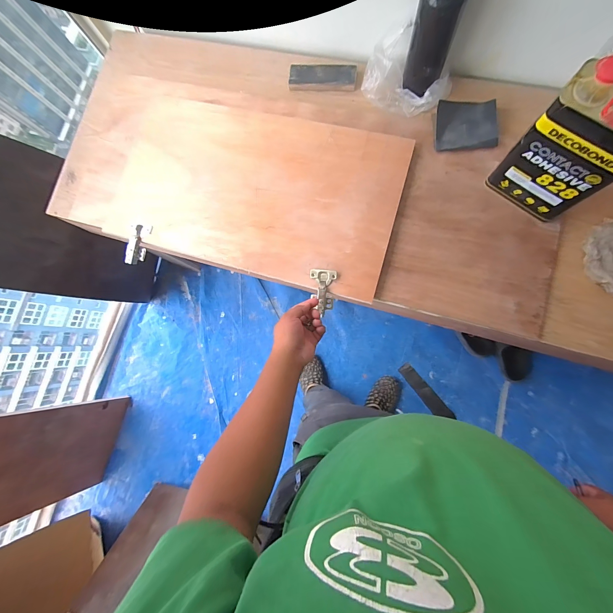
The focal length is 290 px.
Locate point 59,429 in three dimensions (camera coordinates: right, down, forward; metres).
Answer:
(-0.942, 0.471, 1.126)

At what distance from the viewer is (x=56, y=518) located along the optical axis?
1.331 meters

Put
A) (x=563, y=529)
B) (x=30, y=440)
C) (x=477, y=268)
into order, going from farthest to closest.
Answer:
(x=30, y=440) > (x=477, y=268) > (x=563, y=529)

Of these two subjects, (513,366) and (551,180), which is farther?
(513,366)

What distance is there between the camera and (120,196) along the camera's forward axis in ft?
2.560

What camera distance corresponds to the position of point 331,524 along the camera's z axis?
0.208m

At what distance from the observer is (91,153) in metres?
0.819

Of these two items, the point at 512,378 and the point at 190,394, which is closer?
the point at 512,378

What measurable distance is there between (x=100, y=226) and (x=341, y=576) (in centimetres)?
90.1

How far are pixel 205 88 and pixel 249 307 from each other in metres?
0.814

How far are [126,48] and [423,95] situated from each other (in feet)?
2.846

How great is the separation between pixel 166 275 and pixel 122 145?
2.284 feet

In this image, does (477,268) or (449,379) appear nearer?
(477,268)

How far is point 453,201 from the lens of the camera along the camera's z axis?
0.695 m

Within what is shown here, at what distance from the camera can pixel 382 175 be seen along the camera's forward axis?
69.7cm

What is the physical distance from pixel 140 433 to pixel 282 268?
1.160 meters

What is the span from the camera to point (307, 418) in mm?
634

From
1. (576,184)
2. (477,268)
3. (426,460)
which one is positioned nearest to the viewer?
(426,460)

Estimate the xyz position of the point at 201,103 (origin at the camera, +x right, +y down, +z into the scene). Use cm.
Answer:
(-28.1, -54.3, 78.7)

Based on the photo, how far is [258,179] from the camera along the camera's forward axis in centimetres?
72.5

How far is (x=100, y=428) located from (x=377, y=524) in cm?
150.6

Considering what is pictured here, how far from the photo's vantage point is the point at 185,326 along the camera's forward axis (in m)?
1.372

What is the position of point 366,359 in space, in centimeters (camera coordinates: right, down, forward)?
(25.8, 22.8, 126.5)
